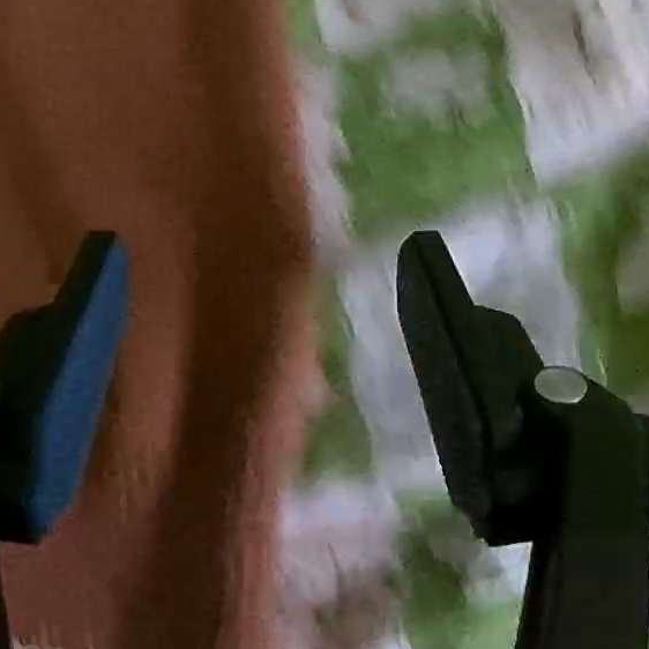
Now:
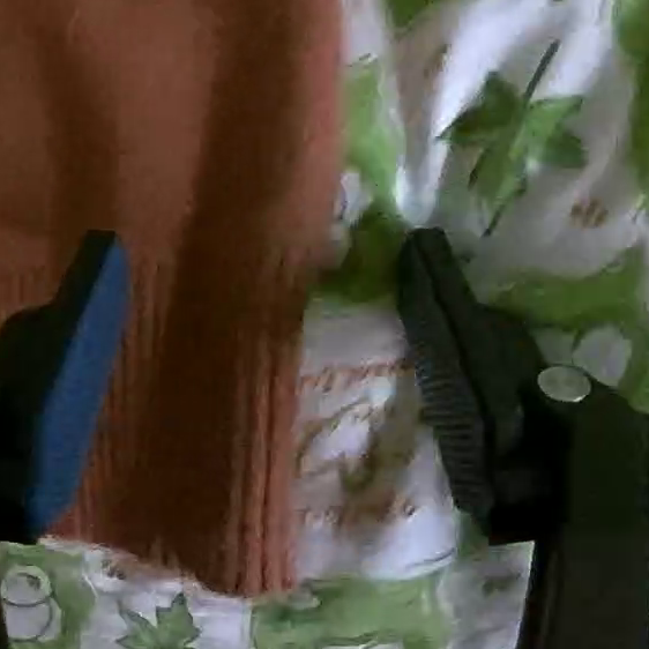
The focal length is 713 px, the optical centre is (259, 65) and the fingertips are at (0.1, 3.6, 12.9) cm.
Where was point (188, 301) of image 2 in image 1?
[183, 474]
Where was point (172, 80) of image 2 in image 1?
[155, 273]
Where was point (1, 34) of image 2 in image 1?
out of view
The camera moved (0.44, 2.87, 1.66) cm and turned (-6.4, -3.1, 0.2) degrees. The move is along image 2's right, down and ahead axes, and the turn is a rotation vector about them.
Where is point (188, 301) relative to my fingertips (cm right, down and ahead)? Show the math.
Same point in image 1: (183, 474)
Lens distortion: too large to triangulate
Depth ≈ 12.6 cm
Right of the camera = (x - centre x) × depth / focal length = (188 - 259) × 12.6 / 713 = -1.3 cm
Down from the camera = (y - centre y) × depth / focal length = (301 - 65) × 12.6 / 713 = 4.2 cm
Offset = (right, down, depth) - fingertips = (-1.3, 4.2, 12.6) - (0.1, 3.6, 12.9) = (-1.4, 0.6, -0.3) cm
Between the fingers? yes
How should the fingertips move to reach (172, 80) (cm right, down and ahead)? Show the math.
Same point in image 1: (155, 273)
Lens distortion: too large to triangulate
Depth ≈ 14.1 cm
Right of the camera = (x - centre x) × depth / focal length = (172 - 259) × 14.1 / 713 = -1.7 cm
Down from the camera = (y - centre y) × depth / focal length = (80 - 65) × 14.1 / 713 = 0.3 cm
Offset = (right, down, depth) - fingertips = (-1.7, 0.3, 14.1) - (0.1, 3.6, 12.9) = (-1.8, -3.3, 1.2) cm
Between the fingers? no
